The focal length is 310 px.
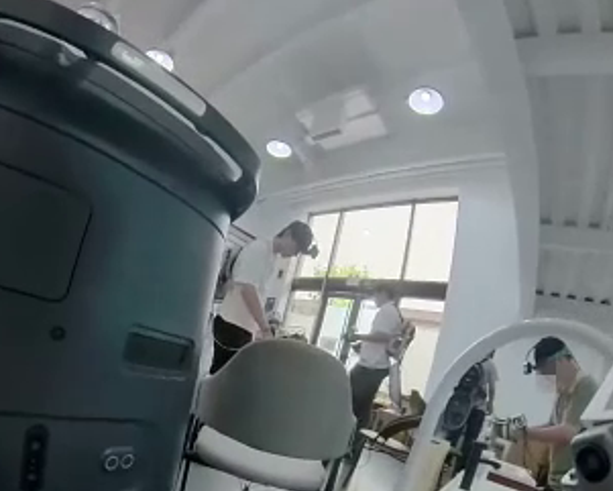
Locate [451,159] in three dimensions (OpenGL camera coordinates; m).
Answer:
(2.391, 1.488, -5.348)

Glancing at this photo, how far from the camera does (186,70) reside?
5.322 metres

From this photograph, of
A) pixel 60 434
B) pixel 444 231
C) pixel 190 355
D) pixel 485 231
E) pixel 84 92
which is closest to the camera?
pixel 60 434

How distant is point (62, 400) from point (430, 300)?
18.351 ft

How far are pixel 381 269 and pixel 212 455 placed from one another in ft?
18.342

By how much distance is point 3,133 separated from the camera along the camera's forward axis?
23.2 cm

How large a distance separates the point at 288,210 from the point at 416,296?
3.689m

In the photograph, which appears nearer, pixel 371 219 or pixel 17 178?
pixel 17 178

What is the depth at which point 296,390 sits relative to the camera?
636 mm

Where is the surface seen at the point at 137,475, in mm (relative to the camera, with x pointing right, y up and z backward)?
(-229, -313, -301)

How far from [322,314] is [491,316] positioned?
3.118m

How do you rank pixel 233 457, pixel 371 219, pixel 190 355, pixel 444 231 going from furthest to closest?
pixel 371 219
pixel 444 231
pixel 233 457
pixel 190 355

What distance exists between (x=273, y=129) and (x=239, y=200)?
20.928 feet

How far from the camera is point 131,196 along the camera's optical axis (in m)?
0.350

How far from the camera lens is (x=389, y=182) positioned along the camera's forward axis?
6299 millimetres

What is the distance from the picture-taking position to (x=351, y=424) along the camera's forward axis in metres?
0.725

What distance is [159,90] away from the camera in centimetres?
32.7

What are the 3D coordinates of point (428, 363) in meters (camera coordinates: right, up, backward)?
(2.063, -1.790, -4.793)

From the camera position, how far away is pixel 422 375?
4748 millimetres

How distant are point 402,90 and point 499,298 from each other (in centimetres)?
343.4

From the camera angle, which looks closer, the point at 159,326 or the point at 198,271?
the point at 159,326

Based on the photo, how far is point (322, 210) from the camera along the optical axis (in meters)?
7.243
